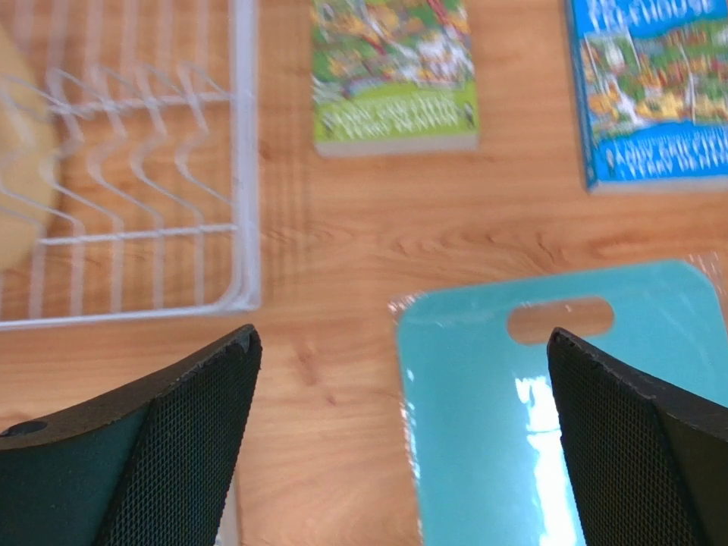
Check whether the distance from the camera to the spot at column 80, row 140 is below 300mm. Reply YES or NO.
NO
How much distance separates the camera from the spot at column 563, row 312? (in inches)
14.5in
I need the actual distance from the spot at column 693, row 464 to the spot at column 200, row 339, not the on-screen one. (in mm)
360mm
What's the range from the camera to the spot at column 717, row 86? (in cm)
37.3cm
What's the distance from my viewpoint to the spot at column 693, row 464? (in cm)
6.9cm
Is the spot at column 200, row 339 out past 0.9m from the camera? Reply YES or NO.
NO
